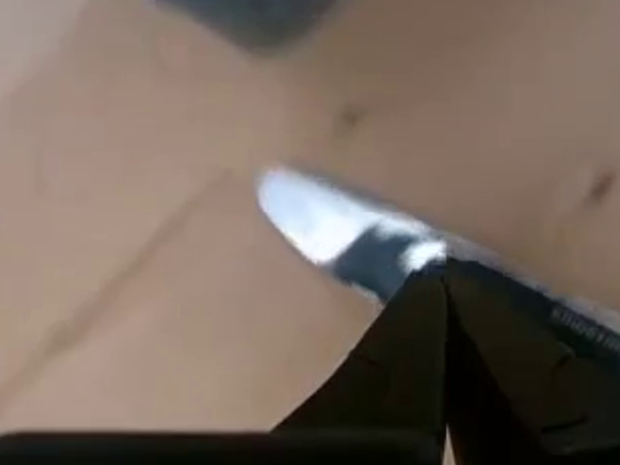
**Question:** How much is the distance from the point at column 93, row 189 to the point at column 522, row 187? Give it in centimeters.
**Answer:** 8.9 cm

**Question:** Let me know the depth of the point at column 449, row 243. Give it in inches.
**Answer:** 4.9 in

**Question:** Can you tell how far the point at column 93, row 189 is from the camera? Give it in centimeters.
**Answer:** 14.5 cm

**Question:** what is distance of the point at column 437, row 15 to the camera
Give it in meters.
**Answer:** 0.127 m

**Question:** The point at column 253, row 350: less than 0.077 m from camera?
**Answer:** no

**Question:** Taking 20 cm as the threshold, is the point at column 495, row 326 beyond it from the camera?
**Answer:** no

